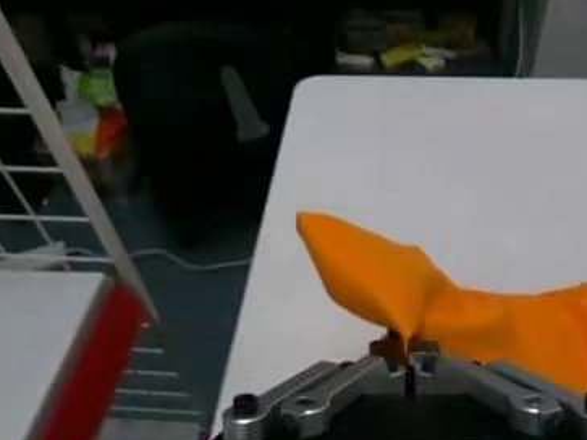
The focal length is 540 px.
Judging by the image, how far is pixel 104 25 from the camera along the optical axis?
6.574 ft

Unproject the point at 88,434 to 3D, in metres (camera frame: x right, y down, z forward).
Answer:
(-0.152, 0.161, 0.425)

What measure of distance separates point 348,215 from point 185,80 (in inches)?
28.73

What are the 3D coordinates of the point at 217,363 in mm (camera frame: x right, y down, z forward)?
(-170, 331, 1270)

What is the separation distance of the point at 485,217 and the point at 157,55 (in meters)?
0.819

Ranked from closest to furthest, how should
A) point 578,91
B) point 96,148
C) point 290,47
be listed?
1. point 578,91
2. point 290,47
3. point 96,148

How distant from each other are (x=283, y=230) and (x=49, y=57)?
1.702 metres

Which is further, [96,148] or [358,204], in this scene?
[96,148]

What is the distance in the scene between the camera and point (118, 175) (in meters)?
1.591

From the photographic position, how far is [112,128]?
1.615m

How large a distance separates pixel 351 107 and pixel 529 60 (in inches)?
51.52

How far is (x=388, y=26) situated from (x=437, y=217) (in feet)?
5.109

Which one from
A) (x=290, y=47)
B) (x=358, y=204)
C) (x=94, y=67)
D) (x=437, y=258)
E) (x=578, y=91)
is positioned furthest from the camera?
(x=94, y=67)

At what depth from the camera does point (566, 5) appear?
4.796 ft

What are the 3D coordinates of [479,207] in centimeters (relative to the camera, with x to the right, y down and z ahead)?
(16.9, -1.1, 46.6)

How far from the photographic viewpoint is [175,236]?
152.2 cm

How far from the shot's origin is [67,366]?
1.400 ft

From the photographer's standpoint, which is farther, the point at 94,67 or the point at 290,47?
the point at 94,67

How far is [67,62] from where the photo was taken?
187.8 cm

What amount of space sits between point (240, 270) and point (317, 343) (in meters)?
1.051

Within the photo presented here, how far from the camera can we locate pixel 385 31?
1.851 metres

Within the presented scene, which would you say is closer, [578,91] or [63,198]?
[578,91]

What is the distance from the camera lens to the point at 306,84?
62.9 cm
